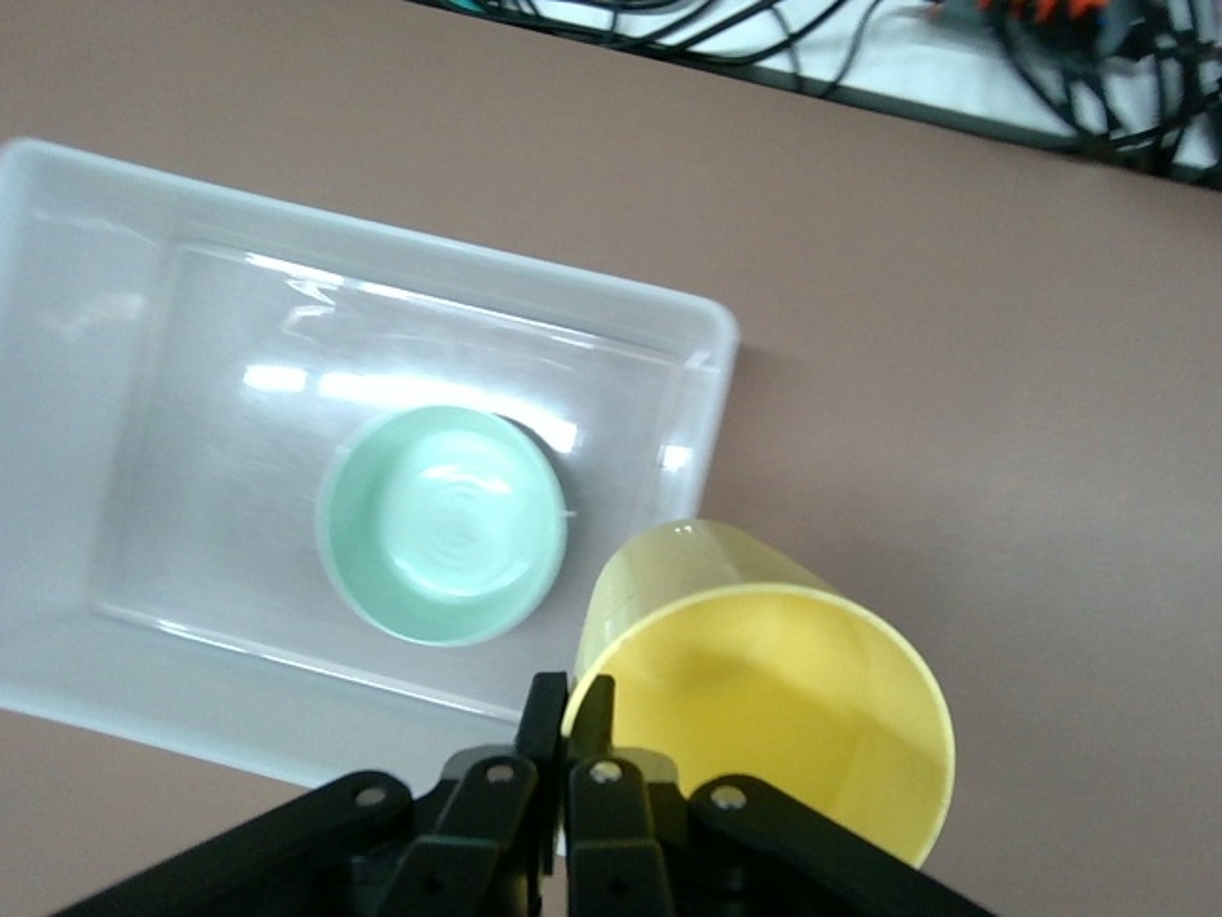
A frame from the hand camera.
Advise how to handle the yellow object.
Pinch it gently by the rim and keep it steady so it doesn't slip or tip.
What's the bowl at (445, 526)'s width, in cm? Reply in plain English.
I'd put it at 13.5 cm.
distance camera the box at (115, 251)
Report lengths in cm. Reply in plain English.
It's roughly 37.9 cm from the lens.
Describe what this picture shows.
A black gripper is at the rim of a yellow cup beside a translucent plastic bin holding a mint-green bowl, on a tan surface with black cables at the top.
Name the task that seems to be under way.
Moving dishes into a plastic bin
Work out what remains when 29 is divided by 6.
A remainder of 5
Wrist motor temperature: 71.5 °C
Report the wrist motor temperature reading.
The wrist motor temperature is 71.5 °C.
